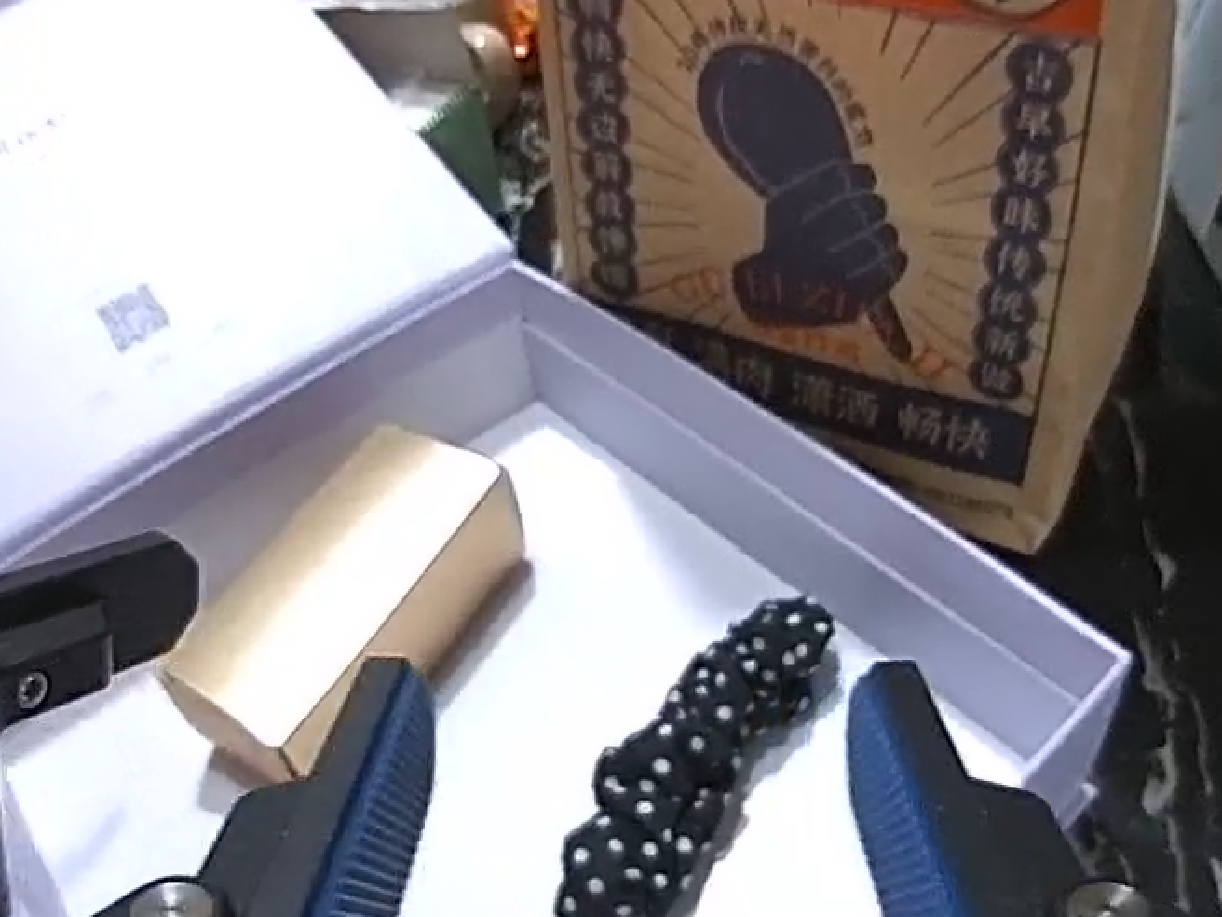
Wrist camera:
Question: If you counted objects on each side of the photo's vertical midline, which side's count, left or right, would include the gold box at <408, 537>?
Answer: left

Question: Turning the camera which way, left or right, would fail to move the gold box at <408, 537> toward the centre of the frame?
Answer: right

